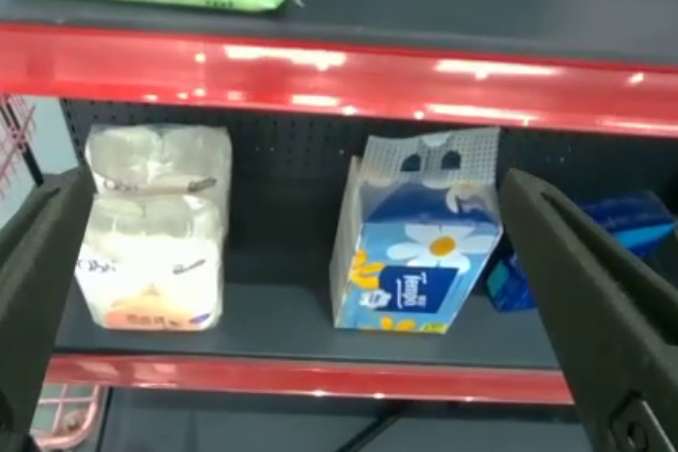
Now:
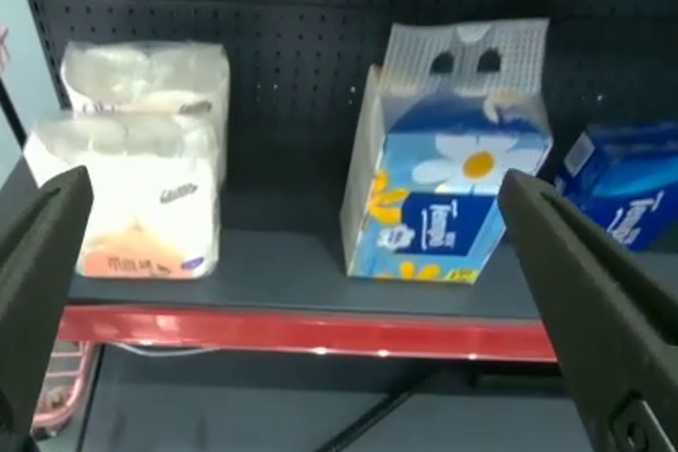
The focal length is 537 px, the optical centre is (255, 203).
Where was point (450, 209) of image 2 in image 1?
[420, 278]
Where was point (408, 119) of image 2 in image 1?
[382, 210]
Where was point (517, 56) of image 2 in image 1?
[474, 156]
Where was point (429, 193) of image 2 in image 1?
[402, 266]
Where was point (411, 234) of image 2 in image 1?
[388, 296]
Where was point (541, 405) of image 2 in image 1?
[517, 428]
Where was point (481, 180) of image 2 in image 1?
[445, 257]
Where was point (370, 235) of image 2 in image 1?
[353, 297]
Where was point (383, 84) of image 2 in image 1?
[362, 175]
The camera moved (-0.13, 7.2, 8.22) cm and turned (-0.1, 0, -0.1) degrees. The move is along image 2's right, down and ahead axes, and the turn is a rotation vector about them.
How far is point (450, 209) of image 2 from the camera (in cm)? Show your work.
Match in image 1: (420, 278)
Lens distortion: small
With the camera's turn undone = (420, 278) rotated by (0.1, 0, 0.1) degrees = (420, 277)
Shift in y = 277 - 209 = 68 px
Pixels from centre = 277 - 203 = 74 px
Depth = (focal length · move down - pixels from centre · move ahead) / shift = (537 · 7.2 - 74 · 8.22) / 68 = (3866.4 - 608.28) / 68 = 3258.12 / 68 = 47.9 cm
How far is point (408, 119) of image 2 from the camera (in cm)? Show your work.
Match in image 1: (382, 210)
Lens distortion: small
With the camera's turn undone = (382, 210) rotated by (0.1, 0, 0.1) degrees = (382, 209)
Shift in y = 209 - 119 = 90 px
Pixels from centre = 209 - 203 = 6 px
Depth = (focal length · move down - pixels from centre · move ahead) / shift = (537 · 7.2 - 6 · 8.22) / 90 = (3866.4 - 49.32) / 90 = 3817.08 / 90 = 42.4 cm
